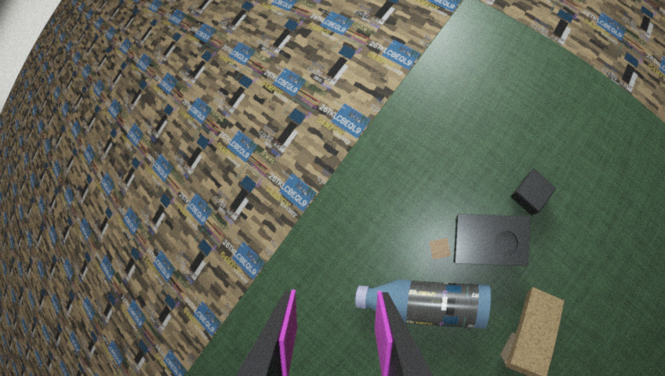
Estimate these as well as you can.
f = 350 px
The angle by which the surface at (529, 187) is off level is 0 degrees.
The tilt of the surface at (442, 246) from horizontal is 0 degrees.
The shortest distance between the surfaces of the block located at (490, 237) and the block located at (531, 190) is 14 millimeters.
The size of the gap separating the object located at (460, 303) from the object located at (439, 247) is 29 millimeters.
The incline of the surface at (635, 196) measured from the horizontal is 0 degrees.
